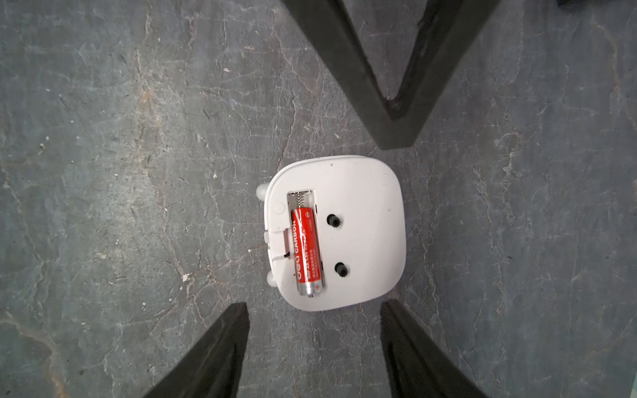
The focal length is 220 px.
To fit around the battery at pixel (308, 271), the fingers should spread 0.6 in.
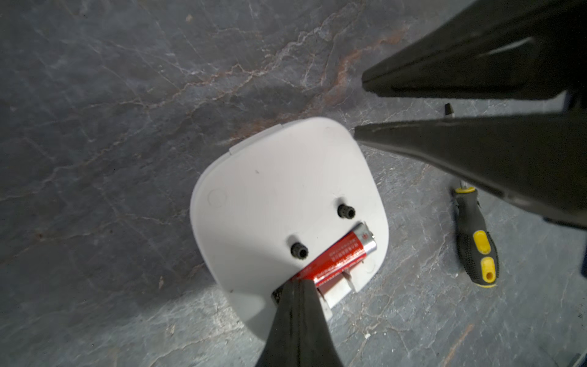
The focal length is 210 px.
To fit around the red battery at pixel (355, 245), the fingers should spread 0.5 in.
